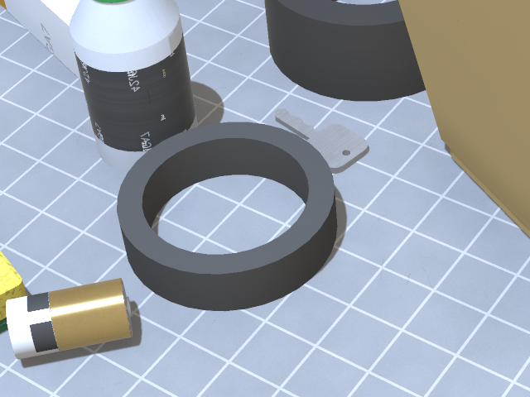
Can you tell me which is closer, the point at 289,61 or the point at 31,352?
the point at 31,352

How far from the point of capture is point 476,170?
0.615 metres

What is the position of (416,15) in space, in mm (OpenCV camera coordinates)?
(64, -77, 560)

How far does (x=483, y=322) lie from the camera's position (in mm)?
566

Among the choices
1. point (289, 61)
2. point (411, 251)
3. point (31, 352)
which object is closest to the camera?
point (31, 352)

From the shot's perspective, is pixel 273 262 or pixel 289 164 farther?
pixel 289 164

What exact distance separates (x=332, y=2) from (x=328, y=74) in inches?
1.45

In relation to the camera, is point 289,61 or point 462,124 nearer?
point 462,124

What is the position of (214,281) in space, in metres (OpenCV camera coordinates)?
(-0.022, 0.036, 0.571)

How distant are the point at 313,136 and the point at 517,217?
0.113 m

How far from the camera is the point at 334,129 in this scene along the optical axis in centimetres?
65.8

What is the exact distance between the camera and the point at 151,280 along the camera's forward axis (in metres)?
0.589

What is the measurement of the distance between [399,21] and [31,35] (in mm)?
219

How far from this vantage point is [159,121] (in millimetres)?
632

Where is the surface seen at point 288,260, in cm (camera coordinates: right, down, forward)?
(1.0, 2.7, 57.4)

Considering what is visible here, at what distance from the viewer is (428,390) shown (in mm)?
543

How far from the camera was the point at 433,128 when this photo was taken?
2.158 feet

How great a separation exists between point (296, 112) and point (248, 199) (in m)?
0.066

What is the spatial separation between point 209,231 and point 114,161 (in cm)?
6.7

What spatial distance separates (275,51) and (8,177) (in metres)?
0.153

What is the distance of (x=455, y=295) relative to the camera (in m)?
0.578

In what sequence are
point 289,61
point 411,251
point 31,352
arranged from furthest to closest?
point 289,61 → point 411,251 → point 31,352

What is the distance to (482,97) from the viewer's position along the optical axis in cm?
54.3
